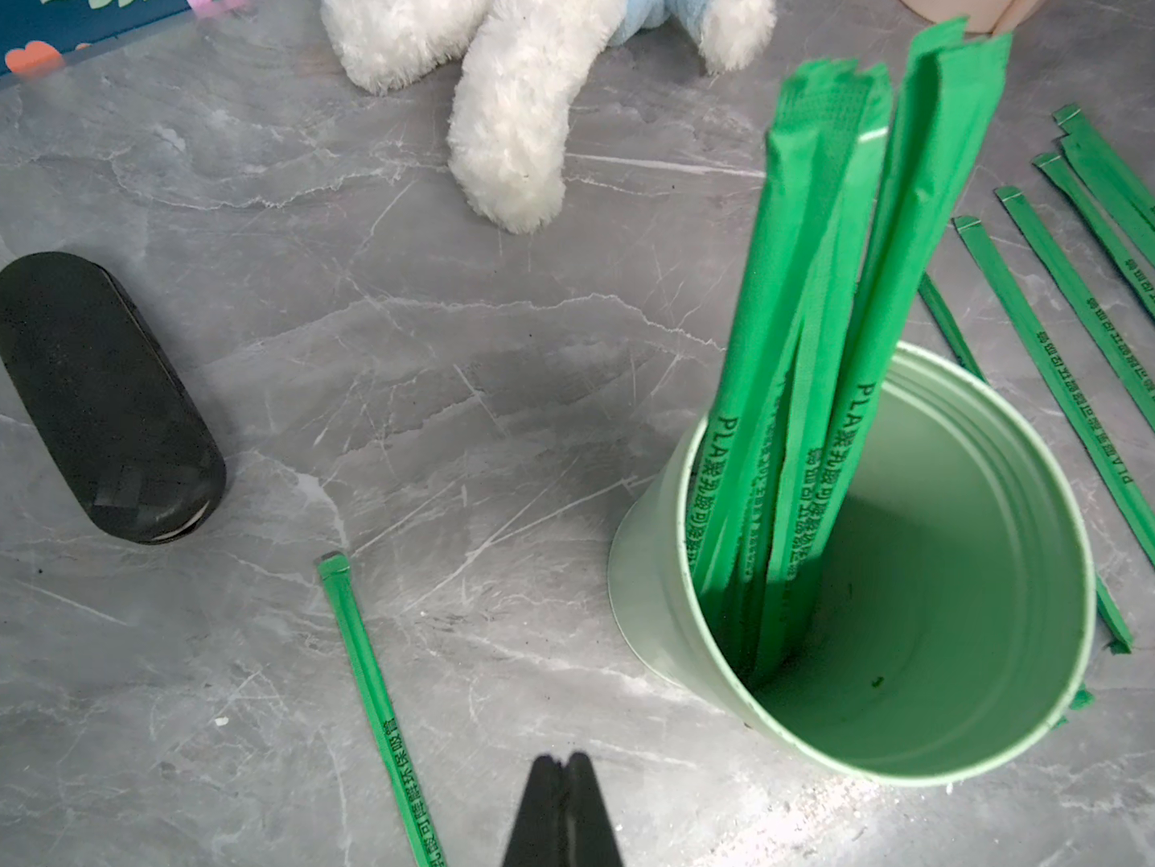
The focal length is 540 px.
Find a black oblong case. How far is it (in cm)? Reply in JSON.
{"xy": [105, 399], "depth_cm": 25.8}
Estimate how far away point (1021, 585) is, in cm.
14.6
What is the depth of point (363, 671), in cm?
26.6
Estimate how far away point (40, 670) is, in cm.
26.3
